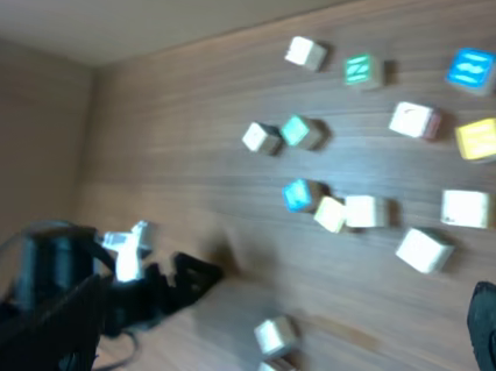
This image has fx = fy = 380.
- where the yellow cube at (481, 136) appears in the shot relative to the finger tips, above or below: above
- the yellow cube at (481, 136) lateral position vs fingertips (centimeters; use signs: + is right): 15.9
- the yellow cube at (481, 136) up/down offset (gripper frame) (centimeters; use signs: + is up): -4.0
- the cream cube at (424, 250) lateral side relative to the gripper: right
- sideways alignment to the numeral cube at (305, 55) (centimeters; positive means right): 1.9
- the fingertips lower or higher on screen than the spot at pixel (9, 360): higher
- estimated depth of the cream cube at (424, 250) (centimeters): 33.1
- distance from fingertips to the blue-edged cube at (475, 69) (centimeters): 30.0
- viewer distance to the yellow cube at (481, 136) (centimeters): 31.1
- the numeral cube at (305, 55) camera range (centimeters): 45.0
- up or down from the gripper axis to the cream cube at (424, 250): down
